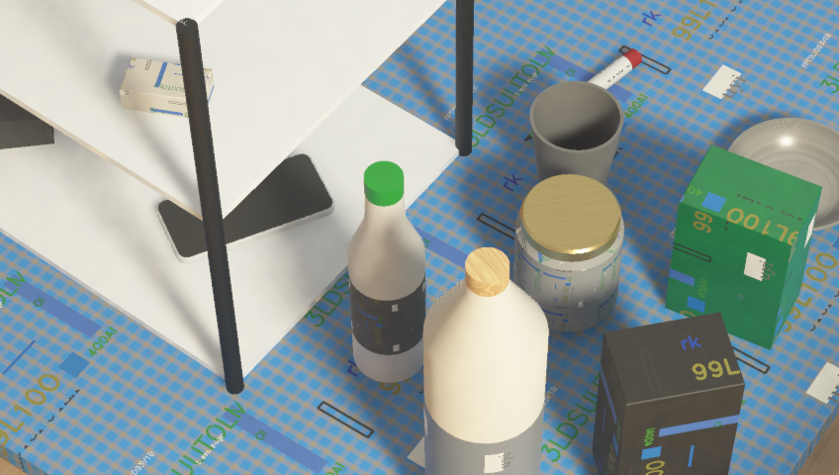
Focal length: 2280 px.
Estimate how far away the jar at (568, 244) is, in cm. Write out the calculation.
Real size: about 13.2 cm
Opposite edges: (564, 331), (572, 174)
Apparent size = sqrt((572 - 564)^2 + (331 - 174)^2) = 157 px
Depth = focal length * real size / apparent size = 2280 * 13.2 / 157 = 191.7 cm
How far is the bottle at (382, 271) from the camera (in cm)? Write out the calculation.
Real size: about 5.9 cm
Opposite edges: (349, 272), (425, 270)
Apparent size = sqrt((425 - 349)^2 + (272 - 270)^2) = 76 px
Depth = focal length * real size / apparent size = 2280 * 5.9 / 76 = 177.0 cm
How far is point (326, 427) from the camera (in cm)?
182.9
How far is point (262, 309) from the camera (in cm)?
189.1
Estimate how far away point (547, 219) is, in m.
1.81
